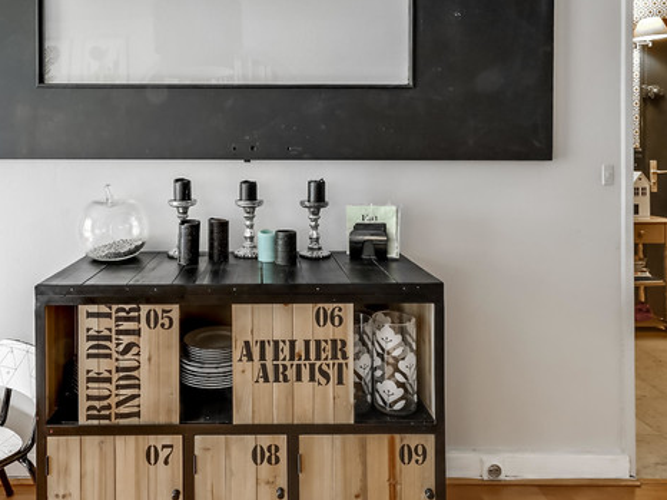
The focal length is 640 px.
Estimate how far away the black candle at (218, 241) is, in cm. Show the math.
Edges: (217, 217), (218, 264)
True size ≈ 15.4 cm
Size in the image = √((218 − 217)² + (264 − 217)²) = 47 px
Depth = focal length × true size ÷ size in the image = 640 × 15.4 ÷ 47 = 209.7 cm
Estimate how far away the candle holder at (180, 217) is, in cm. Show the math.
Edges: (179, 198), (178, 258)
True size ≈ 20.5 cm
Size in the image = √((179 − 178)² + (258 − 198)²) = 60 px
Depth = focal length × true size ÷ size in the image = 640 × 20.5 ÷ 60 = 218.7 cm
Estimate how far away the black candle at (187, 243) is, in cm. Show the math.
Edges: (189, 218), (187, 267)
True size ≈ 15.9 cm
Size in the image = √((189 − 187)² + (267 − 218)²) = 49 px
Depth = focal length × true size ÷ size in the image = 640 × 15.9 ÷ 49 = 207.7 cm
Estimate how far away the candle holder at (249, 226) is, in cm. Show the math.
Edges: (249, 201), (244, 259)
True size ≈ 20.3 cm
Size in the image = √((249 − 244)² + (259 − 201)²) = 58 px
Depth = focal length × true size ÷ size in the image = 640 × 20.3 ÷ 58 = 224.0 cm
